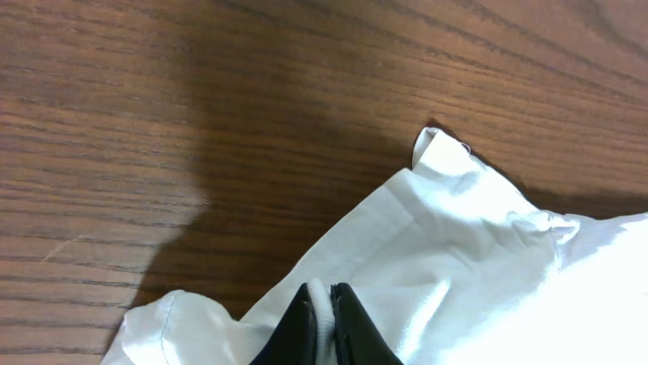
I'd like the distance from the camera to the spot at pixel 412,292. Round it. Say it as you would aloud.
Sixteen centimetres
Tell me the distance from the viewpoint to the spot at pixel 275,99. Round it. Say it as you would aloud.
Fifteen centimetres
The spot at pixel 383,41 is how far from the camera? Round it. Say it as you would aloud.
Sixteen centimetres
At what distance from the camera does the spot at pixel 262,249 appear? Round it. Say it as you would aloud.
Sixteen centimetres
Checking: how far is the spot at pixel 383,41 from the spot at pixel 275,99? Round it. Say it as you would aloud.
Six centimetres
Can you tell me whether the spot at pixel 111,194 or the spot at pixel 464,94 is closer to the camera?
The spot at pixel 111,194
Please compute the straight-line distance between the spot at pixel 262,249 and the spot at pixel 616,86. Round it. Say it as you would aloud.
Twenty-three centimetres
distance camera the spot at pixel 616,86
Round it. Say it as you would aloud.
Twenty centimetres
